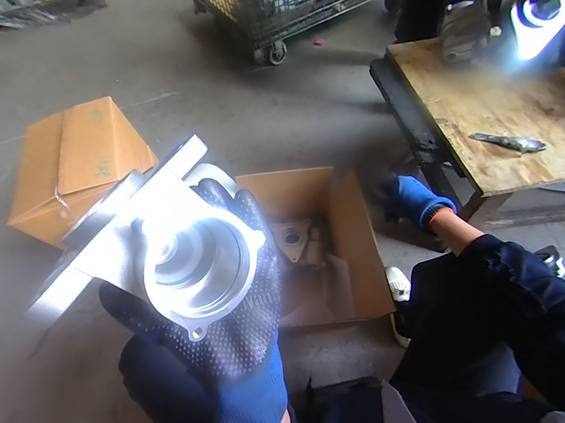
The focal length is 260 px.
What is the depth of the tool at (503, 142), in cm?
49.8
